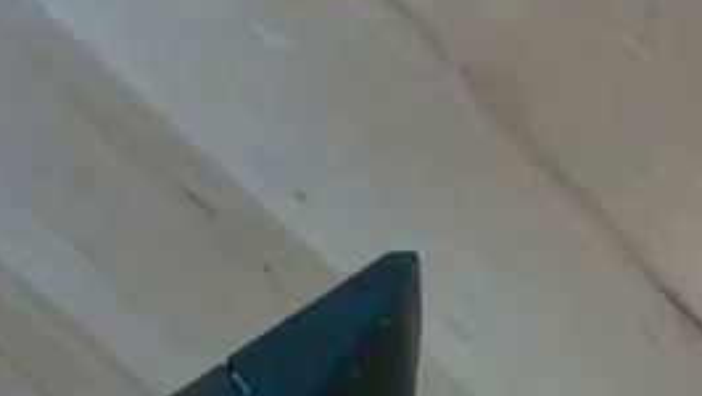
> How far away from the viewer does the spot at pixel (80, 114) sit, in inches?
6.6 in.
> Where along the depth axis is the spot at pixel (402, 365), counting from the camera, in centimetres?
9.6 cm.
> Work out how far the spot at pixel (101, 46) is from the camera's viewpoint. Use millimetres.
162 mm.
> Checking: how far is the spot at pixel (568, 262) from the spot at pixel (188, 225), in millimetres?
70 mm.
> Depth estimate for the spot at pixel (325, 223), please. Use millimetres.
161 mm.
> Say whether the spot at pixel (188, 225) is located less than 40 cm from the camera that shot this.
Yes.
